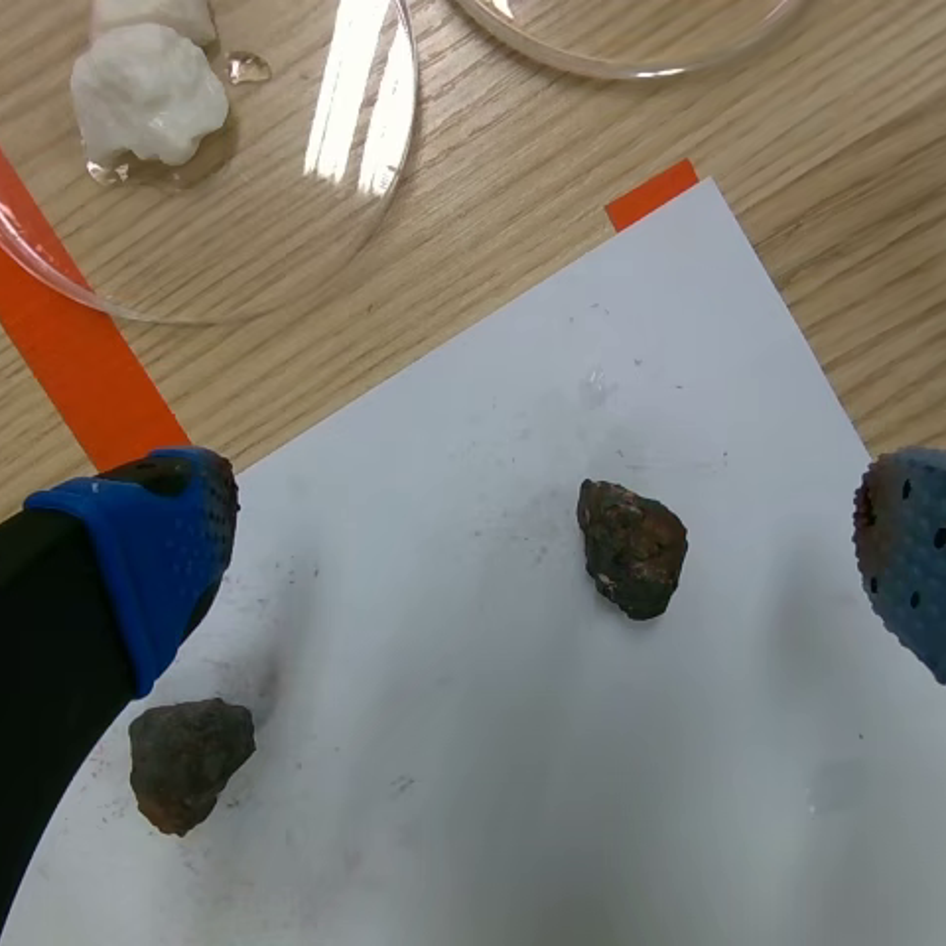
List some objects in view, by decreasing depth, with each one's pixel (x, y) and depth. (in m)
orange tape strip: [655, 194], 0.155 m
dark brown rock: [184, 755], 0.151 m
dark brown rock: [635, 546], 0.141 m
white chunk: [146, 91], 0.139 m

